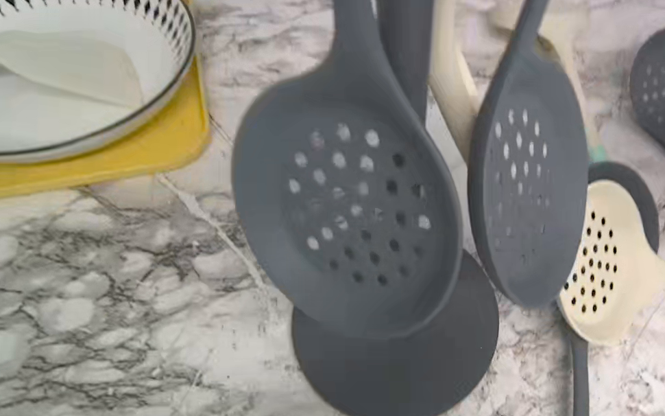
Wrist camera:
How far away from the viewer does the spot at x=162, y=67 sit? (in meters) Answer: 0.44 meters
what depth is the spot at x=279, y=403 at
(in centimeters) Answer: 29 centimeters
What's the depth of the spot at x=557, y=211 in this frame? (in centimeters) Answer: 21 centimeters
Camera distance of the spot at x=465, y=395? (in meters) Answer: 0.27 meters
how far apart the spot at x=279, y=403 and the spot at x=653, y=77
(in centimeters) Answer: 40 centimeters
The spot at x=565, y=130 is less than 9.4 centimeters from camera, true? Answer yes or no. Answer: No
